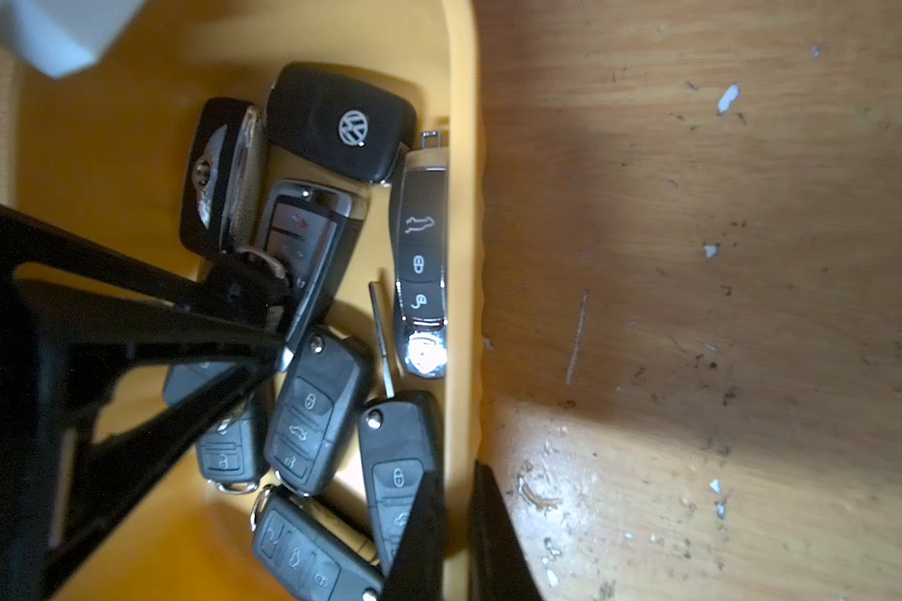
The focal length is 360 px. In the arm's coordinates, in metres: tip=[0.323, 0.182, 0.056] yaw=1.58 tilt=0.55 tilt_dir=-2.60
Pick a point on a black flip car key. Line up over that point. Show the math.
Black flip car key: pixel (339, 122)
Going straight down, the gripper lands at: (485, 420)
Gap right in the image ≈ -0.050 m
Gap up in the image ≈ 0.105 m
Image right, in the arm's axes = (cos(yaw), sin(yaw)) = (cos(1.58), sin(1.58)) = (-0.009, 1.000)
Image up, in the arm's axes = (-sin(yaw), cos(yaw)) = (-1.000, -0.009)
Move = gap right × image right + gap up × image up = -0.050 × (-0.009, 1.000) + 0.105 × (-1.000, -0.009) = (-0.105, -0.051) m
Goal = tip + move = (0.323, 0.182) + (-0.105, -0.051) = (0.218, 0.131) m
Length of the move = √((-0.105)² + (-0.051)²) = 0.117 m
Already lined up (within 0.02 m)? 0.117 ≥ 0.02, so no
